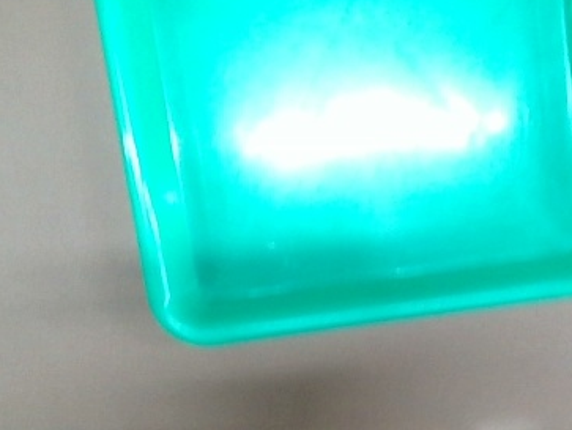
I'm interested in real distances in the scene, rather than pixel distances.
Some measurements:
### How far is the spot at [558, 65] located from the spot at [134, 255]? Roughly is fine. Tell me briefly.
0.25 metres

### From this vantage point, how far off is the spot at [407, 68]? Roughly is fine. Tell me briefly.
That's 0.32 metres.

### Depth estimate for the spot at [117, 429], please. Roughly is fine. Tell me briefly.
Its depth is about 0.35 metres.

### At what distance from the camera does the spot at [30, 186] appear? Roughly is fine. Tell me briefly.
About 0.34 metres.

### From the camera, how far is the spot at [82, 287]? Roughly is fine. Tell me briefly.
Approximately 0.34 metres.

### Measure the spot at [30, 186] to the spot at [82, 287], straight line. Roughly is fine. Tell me briefly.
Estimated: 0.06 metres.

### Guess how far the spot at [558, 65] is from the lens. Roughly is fine. Tell me briefly.
Depth: 0.32 metres.

### need distance the spot at [133, 5] to the spot at [117, 429]
Roughly is fine. Tell me briefly.
0.23 metres or so.

